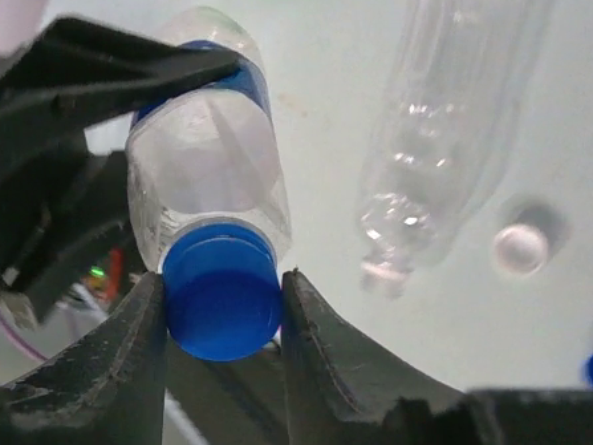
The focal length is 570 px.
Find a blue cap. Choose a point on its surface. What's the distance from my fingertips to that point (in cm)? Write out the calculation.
Where the fingertips would meet: pixel (226, 280), depth ≈ 14.9 cm
Blue cap: pixel (218, 267), depth ≈ 13.3 cm
Ahead = object depth - fingertip depth = 13.3 - 14.9 = -1.6 cm
Right of the fingertips ≈ -0.2 cm
Down from the fingertips ≈ -0.5 cm
Total distance = √(ahead² + right² + down²) = √((-1.6)² + (-0.2)² + (-0.5)²) = 1.7 cm
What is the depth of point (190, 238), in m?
0.142
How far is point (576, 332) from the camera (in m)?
0.330
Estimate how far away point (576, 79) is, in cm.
33.2
